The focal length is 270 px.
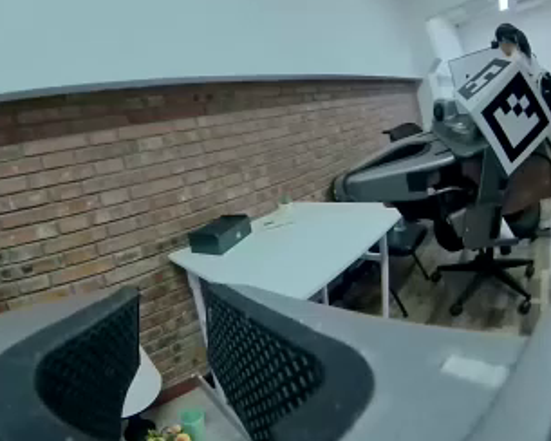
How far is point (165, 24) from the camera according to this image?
2.722 ft

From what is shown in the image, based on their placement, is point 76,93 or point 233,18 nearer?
point 76,93

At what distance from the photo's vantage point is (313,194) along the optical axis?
1.749 m

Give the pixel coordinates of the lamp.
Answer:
(140, 382)

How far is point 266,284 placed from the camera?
0.782 meters

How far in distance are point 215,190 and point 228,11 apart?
2.852 ft

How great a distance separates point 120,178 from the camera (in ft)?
2.988

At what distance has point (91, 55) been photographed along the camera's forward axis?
0.649 metres

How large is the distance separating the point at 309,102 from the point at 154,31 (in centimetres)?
113.1

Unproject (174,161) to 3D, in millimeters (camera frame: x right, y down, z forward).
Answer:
(-413, -237, 1071)

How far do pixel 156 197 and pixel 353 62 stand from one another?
1721 millimetres

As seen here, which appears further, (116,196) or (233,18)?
(233,18)

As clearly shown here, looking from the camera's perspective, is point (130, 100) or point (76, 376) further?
point (130, 100)

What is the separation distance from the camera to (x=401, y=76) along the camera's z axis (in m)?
2.580

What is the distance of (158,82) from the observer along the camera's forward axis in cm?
87.3

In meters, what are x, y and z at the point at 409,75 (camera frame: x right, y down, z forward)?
(1.530, -1.439, 2.741)

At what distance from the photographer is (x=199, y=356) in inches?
49.86

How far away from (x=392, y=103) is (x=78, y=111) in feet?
9.416
